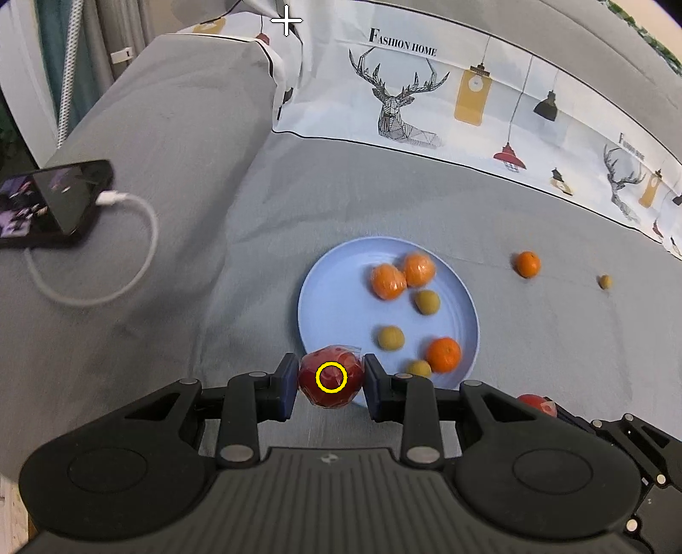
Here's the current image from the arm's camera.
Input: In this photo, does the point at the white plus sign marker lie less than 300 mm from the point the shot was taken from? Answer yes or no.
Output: No.
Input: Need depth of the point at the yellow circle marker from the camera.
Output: Roughly 129 mm.
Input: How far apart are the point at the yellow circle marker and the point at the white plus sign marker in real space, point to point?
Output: Roughly 586 mm.
